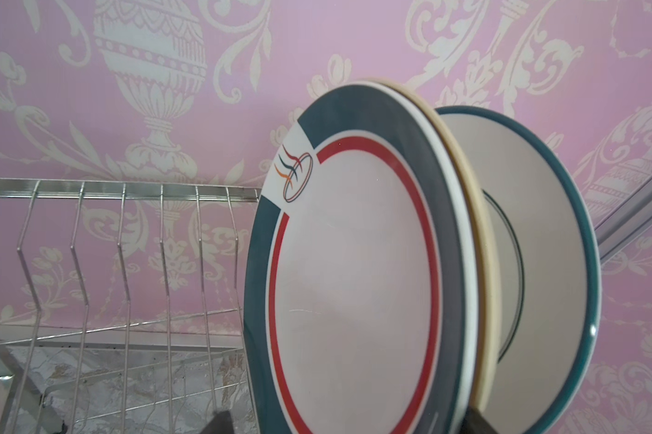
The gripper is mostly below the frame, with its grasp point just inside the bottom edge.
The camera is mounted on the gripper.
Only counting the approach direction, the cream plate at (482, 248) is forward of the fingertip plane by 17mm.
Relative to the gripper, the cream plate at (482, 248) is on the right.
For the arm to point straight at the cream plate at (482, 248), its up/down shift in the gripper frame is 48mm up.
